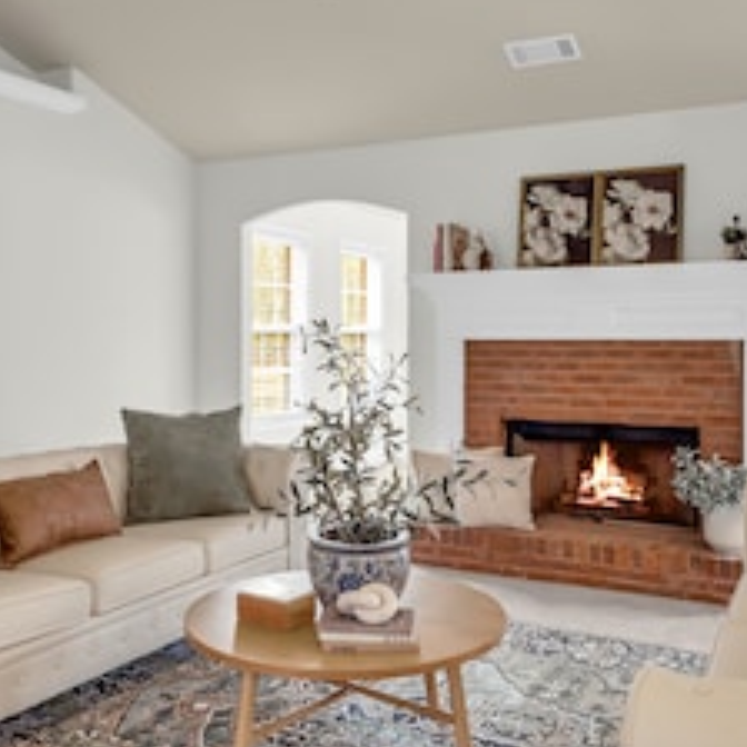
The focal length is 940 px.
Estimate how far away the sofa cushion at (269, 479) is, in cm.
401.6
